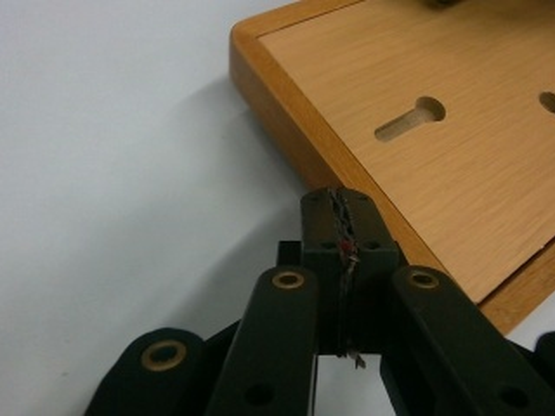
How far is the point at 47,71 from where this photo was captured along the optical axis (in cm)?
15.2

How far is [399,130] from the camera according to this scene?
12.6 cm

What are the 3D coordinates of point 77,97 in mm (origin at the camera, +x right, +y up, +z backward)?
(-76, 42, -147)

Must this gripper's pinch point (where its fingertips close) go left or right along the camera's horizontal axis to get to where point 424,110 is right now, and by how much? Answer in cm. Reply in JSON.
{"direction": "right", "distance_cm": 3.7}

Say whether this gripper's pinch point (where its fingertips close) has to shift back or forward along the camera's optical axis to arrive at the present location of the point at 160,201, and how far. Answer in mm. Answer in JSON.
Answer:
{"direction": "forward", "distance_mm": 20}

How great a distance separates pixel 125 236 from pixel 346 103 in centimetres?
8.5

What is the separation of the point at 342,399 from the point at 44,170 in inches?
4.80

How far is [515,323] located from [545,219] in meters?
0.039

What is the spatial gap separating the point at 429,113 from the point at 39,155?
13.8 centimetres

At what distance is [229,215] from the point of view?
13.0cm

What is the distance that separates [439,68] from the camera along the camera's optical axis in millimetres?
141

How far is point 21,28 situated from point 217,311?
0.144 meters

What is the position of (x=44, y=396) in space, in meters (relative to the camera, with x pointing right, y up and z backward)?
(-0.061, -0.050, -0.102)

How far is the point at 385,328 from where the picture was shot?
70 millimetres

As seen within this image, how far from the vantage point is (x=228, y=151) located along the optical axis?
142mm

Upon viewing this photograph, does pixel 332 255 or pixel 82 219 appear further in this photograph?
pixel 82 219

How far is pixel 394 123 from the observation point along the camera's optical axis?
0.416 ft

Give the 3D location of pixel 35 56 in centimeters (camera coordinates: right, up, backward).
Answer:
(-9.6, 6.1, -15.5)

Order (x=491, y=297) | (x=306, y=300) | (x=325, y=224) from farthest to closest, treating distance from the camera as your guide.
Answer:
(x=491, y=297)
(x=325, y=224)
(x=306, y=300)

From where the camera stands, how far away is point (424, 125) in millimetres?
128

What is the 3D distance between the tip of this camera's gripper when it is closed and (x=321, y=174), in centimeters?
1.7

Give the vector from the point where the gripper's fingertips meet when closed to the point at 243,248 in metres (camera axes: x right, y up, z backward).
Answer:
(-0.027, -0.011, -0.015)

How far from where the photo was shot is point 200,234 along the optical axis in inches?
4.97

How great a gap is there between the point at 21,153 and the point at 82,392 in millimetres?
84

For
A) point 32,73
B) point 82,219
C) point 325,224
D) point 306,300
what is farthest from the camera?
point 32,73

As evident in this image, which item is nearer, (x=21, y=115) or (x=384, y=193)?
(x=384, y=193)
